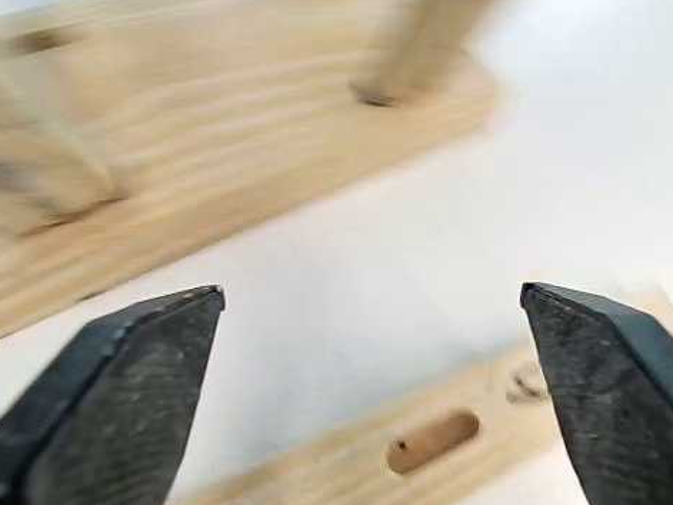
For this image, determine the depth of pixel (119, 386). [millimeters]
64mm
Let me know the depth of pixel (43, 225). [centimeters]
17.2cm
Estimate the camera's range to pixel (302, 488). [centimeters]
13.3cm
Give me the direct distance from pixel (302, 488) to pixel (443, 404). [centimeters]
5.4cm
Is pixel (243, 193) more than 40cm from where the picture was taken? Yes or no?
no
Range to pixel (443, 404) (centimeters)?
14.6cm
